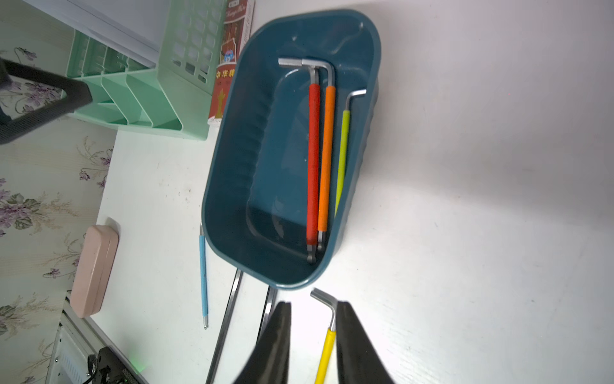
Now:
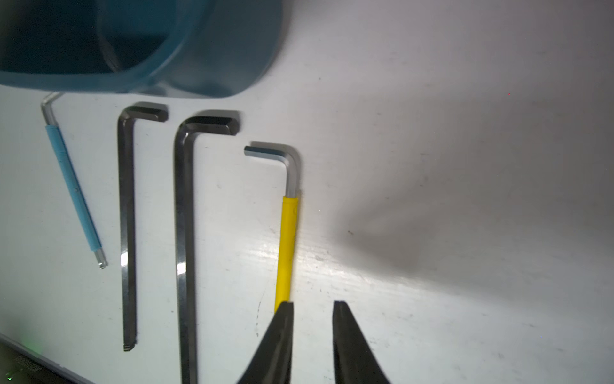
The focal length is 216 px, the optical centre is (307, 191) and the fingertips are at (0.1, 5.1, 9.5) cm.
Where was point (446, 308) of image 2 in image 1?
out of view
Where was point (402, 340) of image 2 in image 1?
out of view
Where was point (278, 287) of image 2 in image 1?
[317, 381]
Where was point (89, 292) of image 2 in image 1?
[190, 341]
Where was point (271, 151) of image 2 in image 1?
[325, 300]
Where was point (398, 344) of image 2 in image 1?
out of view
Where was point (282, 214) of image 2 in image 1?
[325, 341]
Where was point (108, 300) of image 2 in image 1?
[201, 351]
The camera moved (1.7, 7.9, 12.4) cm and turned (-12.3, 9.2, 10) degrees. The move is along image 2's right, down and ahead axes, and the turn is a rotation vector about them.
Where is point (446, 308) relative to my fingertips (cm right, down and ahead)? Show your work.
Match in image 1: out of view, so can't triangulate
Depth by eye ≈ 11.9 cm
Right of the camera ≈ 7.7 cm
Down from the camera ≈ 6.0 cm
From the fingertips = (right, down, depth) - fingertips = (7.7, 6.0, 11.9) - (0.1, 5.1, 9.5) = (7.6, 0.9, 2.4) cm
If I closed now, would that point be between the fingertips? no
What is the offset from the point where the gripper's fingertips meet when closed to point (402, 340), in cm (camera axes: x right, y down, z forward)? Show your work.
Match in image 1: out of view, so can't triangulate
Depth by eye ≈ 12.8 cm
Right of the camera ≈ 5.7 cm
Down from the camera ≈ 8.3 cm
From the fingertips = (right, down, depth) - fingertips = (5.7, 8.3, 12.8) - (0.1, 5.1, 9.5) = (5.6, 3.2, 3.3) cm
If I closed now, would that point be between the fingertips? no
